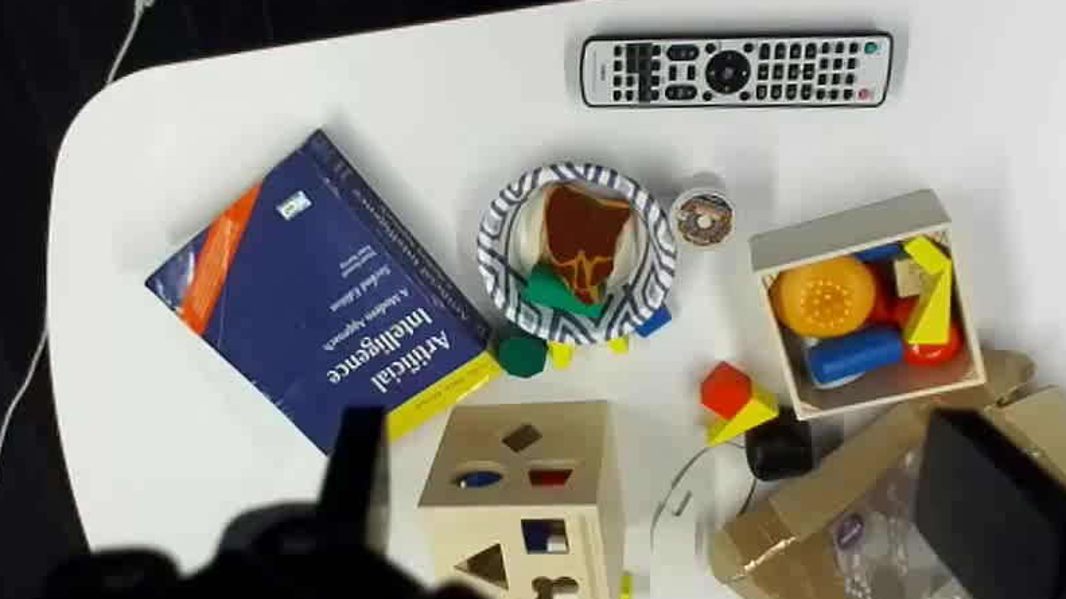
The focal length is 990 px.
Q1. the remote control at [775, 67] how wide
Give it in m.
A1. 0.048 m

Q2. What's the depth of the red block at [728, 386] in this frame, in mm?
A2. 795 mm

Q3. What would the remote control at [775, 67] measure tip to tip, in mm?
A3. 208 mm

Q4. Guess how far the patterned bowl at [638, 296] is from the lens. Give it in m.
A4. 0.757 m

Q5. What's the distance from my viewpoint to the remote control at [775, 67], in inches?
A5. 26.8 in

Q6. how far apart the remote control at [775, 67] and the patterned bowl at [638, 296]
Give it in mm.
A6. 191 mm

